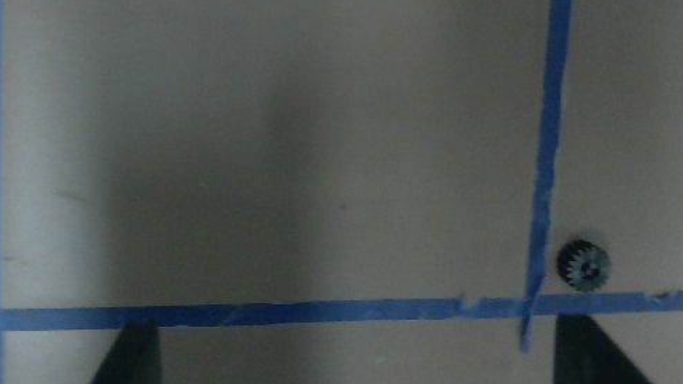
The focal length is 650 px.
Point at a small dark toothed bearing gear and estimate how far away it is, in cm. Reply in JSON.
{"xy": [583, 263], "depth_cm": 30.2}
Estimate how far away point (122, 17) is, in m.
0.27
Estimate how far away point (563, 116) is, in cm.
29.6
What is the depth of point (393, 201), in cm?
29.3
